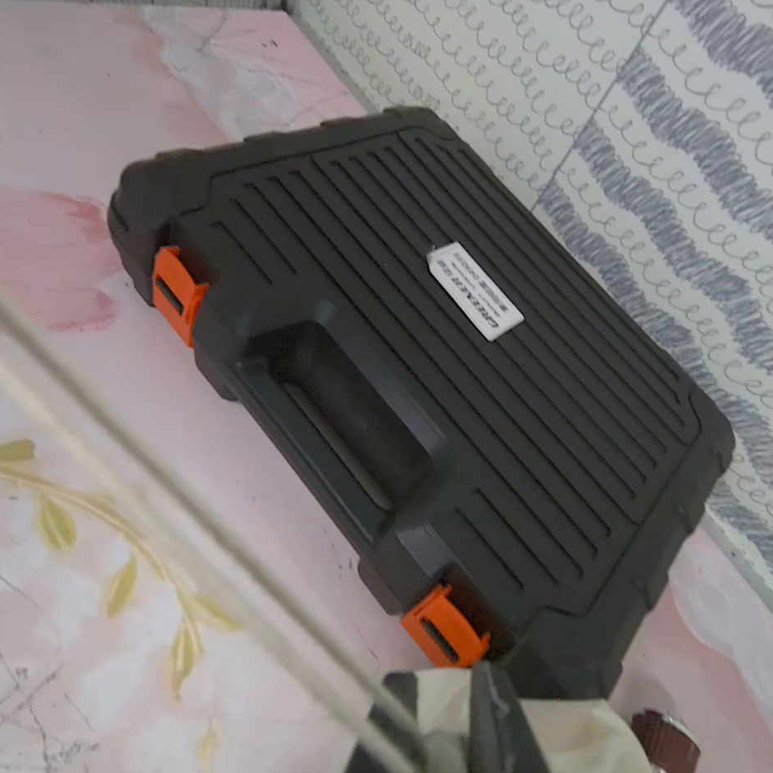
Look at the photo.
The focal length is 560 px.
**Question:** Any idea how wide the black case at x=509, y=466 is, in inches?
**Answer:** 13.9 inches.

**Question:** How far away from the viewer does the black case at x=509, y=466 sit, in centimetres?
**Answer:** 30.4 centimetres.

